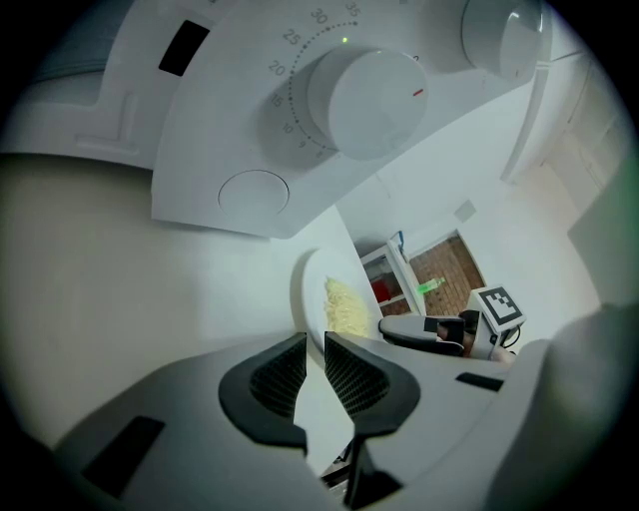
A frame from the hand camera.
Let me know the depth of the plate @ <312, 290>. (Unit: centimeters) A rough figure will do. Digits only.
14
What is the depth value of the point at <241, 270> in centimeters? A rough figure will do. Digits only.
10
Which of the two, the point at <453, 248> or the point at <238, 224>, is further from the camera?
point at <453, 248>
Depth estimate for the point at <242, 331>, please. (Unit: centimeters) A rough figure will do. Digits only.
8
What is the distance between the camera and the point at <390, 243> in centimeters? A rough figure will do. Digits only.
101
